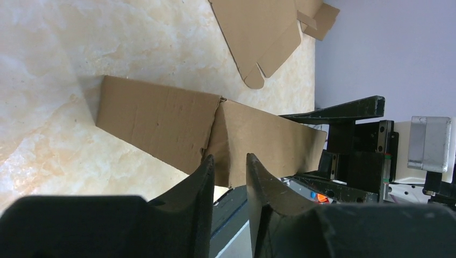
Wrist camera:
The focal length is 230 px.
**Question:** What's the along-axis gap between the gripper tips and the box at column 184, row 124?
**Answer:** Approximately 0.023 meters

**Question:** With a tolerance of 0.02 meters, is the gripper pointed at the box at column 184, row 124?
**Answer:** No

